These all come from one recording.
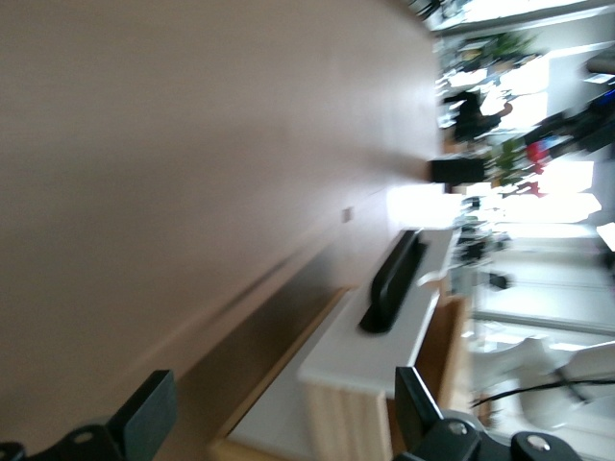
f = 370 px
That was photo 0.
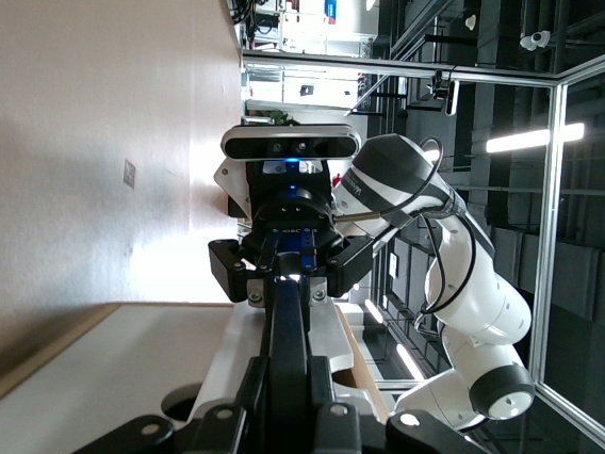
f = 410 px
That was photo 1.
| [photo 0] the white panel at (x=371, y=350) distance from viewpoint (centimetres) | 29.4 |
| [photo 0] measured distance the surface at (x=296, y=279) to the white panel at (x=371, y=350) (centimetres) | 22.3 |
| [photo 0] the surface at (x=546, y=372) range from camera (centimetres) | 94.4 |
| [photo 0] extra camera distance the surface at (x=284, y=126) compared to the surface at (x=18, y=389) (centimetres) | 25.1 |
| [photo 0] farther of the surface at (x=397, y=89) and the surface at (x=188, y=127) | surface at (x=397, y=89) |
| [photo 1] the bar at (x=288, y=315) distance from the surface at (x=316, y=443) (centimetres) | 7.6 |
